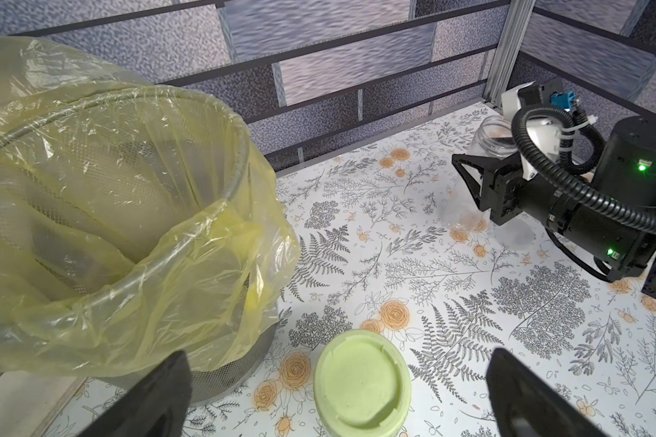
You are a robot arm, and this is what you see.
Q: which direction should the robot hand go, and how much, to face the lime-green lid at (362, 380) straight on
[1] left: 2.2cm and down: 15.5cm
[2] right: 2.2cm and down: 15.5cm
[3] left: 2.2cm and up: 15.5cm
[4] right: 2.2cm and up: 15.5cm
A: 2
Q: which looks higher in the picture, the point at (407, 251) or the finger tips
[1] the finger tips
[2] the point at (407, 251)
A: 2
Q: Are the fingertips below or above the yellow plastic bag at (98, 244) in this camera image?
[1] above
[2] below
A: 2
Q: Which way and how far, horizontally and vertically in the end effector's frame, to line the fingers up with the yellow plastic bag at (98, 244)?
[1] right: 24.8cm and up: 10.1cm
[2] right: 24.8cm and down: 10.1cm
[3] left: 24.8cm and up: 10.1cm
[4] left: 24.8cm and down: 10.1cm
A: 4
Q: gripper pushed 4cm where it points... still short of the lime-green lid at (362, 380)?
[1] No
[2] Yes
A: 2
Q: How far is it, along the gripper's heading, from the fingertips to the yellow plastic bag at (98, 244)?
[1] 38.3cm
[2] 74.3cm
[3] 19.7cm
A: 3
